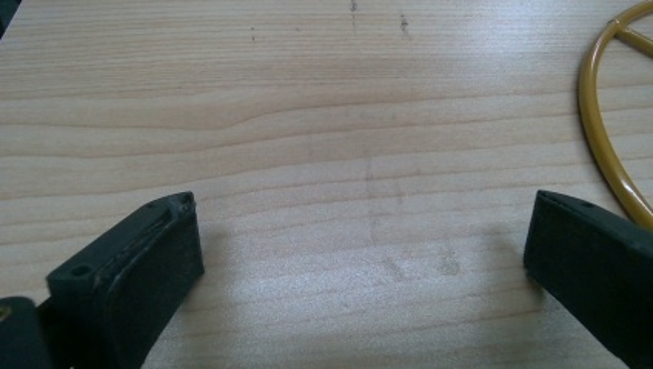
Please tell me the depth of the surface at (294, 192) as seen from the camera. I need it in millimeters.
123

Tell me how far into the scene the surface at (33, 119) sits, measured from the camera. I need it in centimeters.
13.9

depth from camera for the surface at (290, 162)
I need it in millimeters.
129

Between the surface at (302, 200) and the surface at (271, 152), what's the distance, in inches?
0.9

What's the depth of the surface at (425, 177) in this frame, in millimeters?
126

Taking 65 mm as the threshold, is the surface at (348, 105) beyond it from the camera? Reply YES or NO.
YES

